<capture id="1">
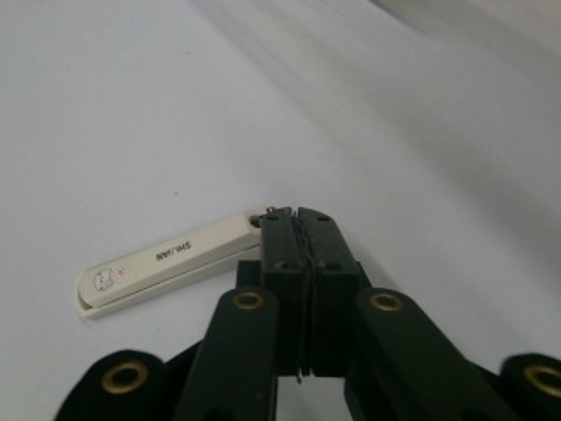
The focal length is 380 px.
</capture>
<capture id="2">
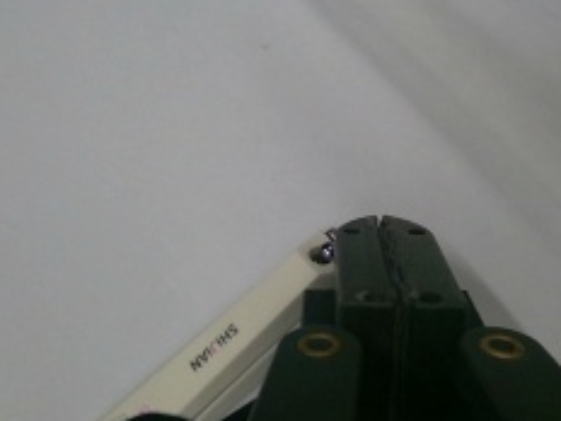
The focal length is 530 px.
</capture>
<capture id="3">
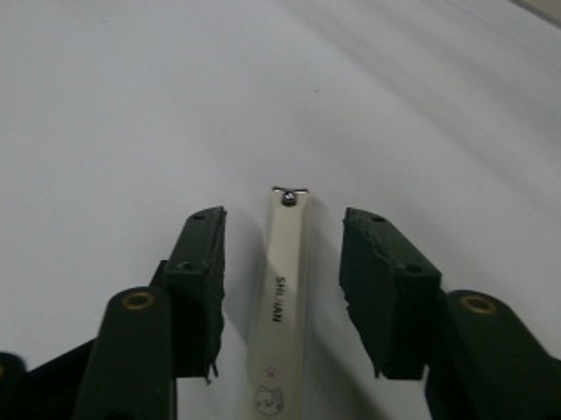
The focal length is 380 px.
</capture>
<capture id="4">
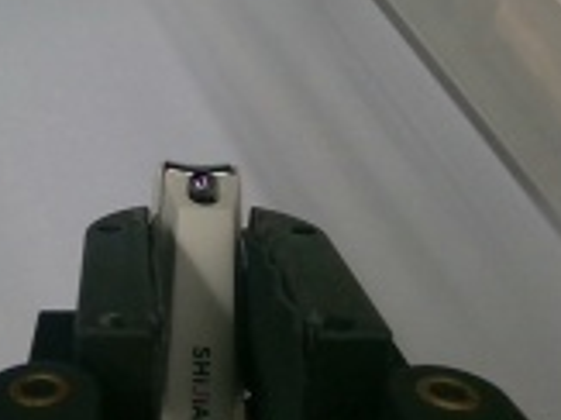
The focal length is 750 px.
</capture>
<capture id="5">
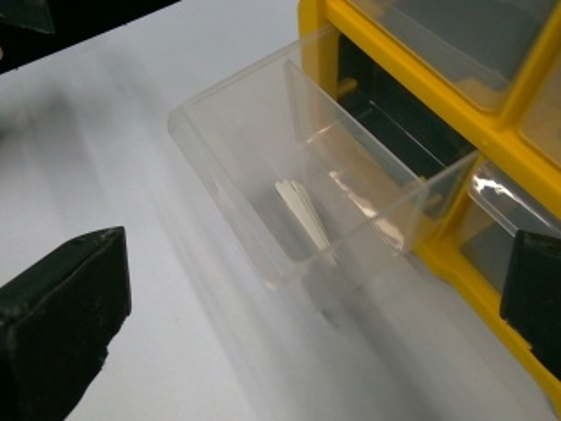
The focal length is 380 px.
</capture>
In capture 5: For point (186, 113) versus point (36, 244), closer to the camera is point (186, 113).
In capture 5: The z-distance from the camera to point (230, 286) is 25.8 cm.
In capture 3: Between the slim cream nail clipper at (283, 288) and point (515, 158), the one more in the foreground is the slim cream nail clipper at (283, 288).
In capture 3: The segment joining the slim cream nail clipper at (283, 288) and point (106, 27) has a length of 14.0 cm.
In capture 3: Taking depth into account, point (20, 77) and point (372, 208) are 14.8 cm apart.
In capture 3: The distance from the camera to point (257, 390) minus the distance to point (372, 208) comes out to -4.3 cm.
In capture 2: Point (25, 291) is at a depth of 13.4 cm.
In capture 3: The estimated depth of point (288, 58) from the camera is 14.7 cm.
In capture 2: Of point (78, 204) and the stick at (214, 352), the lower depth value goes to the stick at (214, 352).
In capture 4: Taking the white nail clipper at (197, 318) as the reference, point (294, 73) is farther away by 14.5 cm.
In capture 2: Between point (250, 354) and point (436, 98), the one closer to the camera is point (250, 354).
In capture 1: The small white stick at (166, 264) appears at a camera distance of 12.5 cm.
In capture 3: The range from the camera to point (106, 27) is 15.7 cm.
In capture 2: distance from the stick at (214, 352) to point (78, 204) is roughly 7.0 cm
